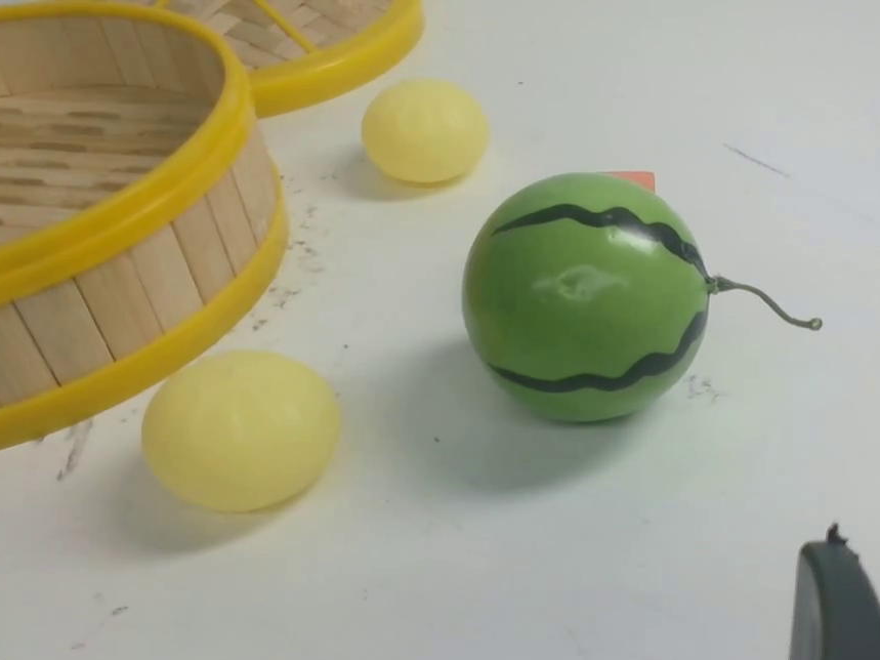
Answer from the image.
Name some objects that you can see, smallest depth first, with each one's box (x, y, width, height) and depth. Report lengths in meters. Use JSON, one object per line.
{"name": "green toy watermelon", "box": [463, 173, 359, 249], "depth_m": 0.252}
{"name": "yellow ball", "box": [142, 350, 198, 162], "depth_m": 0.258}
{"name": "yellow ball", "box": [362, 79, 128, 105], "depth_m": 0.393}

